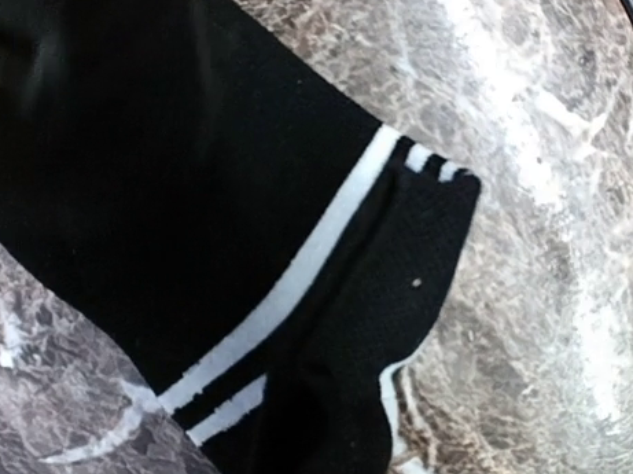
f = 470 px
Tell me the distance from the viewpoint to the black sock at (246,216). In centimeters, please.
9.1 cm

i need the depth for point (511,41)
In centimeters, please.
8.3 cm

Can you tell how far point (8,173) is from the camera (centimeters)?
10.0 cm

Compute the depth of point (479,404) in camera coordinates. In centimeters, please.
9.0 cm

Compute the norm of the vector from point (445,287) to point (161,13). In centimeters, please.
8.2 cm

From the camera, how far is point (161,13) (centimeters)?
8.9 cm

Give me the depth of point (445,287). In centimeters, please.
8.8 cm

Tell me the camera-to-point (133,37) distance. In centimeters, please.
9.0 cm

